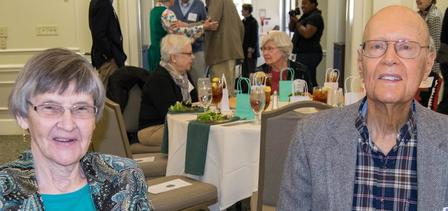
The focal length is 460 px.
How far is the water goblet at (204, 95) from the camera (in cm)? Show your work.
Opposite edges: (203, 77), (205, 112)
Physical span: about 23.9 cm
Span in the image = sqrt((205 - 203)^2 + (112 - 77)^2) = 35 px
Distance from the camera = focal length * physical span / span in the image = 460 * 23.9 / 35 = 314.1 cm
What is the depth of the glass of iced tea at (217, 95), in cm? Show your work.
Opposite edges: (217, 77), (216, 113)
Physical span: about 25.2 cm
Span in the image = sqrt((217 - 216)^2 + (113 - 77)^2) = 36 px
Distance from the camera = focal length * physical span / span in the image = 460 * 25.2 / 36 = 322.0 cm
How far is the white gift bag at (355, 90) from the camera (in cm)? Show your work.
Opposite edges: (352, 76), (352, 103)
Physical span: about 18.0 cm
Span in the image = 103 - 76 = 27 px
Distance from the camera = focal length * physical span / span in the image = 460 * 18.0 / 27 = 306.7 cm
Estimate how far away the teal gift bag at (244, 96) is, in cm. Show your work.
Opposite edges: (245, 77), (244, 119)
Physical span: about 27.9 cm
Span in the image = sqrt((245 - 244)^2 + (119 - 77)^2) = 42 px
Distance from the camera = focal length * physical span / span in the image = 460 * 27.9 / 42 = 305.6 cm
